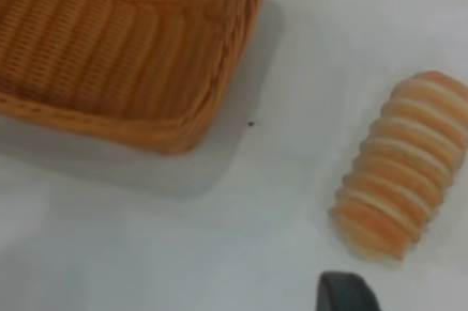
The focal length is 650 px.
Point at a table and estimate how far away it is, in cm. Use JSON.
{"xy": [157, 248], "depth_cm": 47.0}
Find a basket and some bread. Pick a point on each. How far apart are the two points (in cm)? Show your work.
Basket: pixel (81, 12), depth ~ 57.2 cm
Bread: pixel (405, 164), depth ~ 42.9 cm
Offset in the image plane ~ 26.7 cm
Depth offset = 57.2 - 42.9 = 14.3 cm
Distance = sqrt(offset in the image plane**2 + depth offset**2) = sqrt(26.7**2 + 14.3**2) = 30.3 cm
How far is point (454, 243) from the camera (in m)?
0.44
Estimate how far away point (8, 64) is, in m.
0.56
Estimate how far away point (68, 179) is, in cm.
50.7
